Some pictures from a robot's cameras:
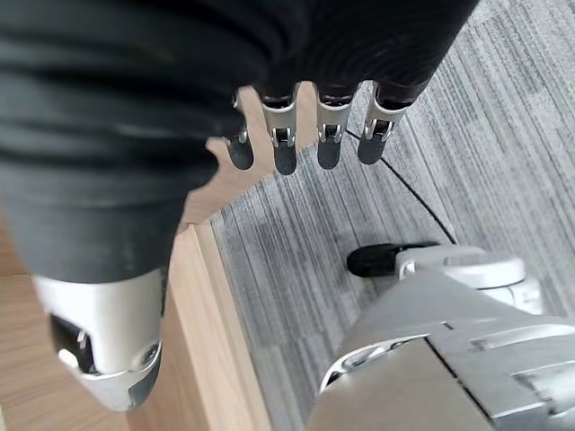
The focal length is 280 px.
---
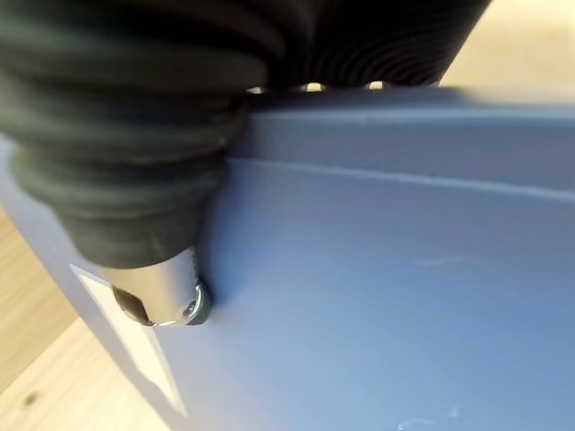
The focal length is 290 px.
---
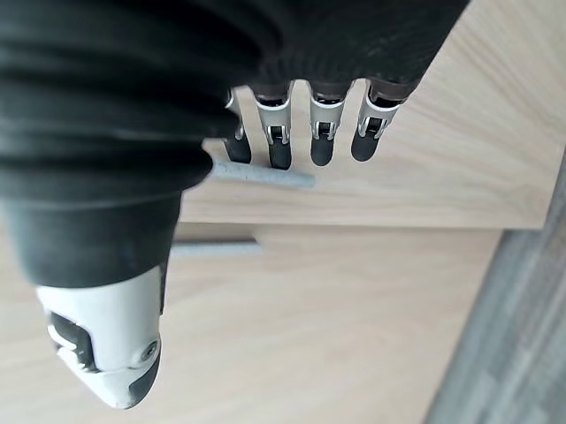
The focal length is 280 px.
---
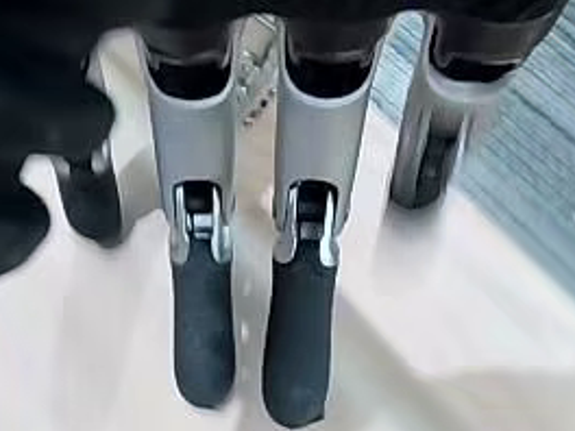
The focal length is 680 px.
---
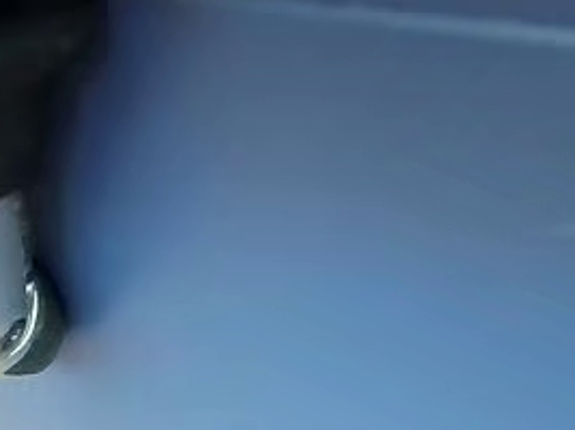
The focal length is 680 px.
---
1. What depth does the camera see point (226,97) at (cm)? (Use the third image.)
6.0 cm
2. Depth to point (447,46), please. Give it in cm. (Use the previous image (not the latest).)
12.1 cm
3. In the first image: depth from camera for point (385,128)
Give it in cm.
14.7 cm
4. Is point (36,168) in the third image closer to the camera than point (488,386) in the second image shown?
Yep
